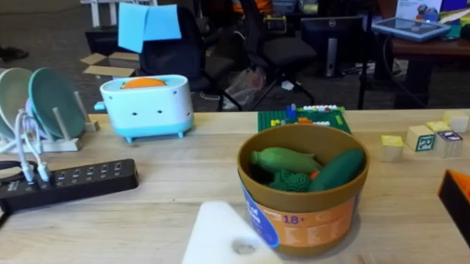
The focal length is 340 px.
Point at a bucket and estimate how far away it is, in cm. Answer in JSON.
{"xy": [300, 219], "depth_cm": 33.0}
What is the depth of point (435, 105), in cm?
235.9
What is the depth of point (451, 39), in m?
1.463
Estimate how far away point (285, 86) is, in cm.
264.1
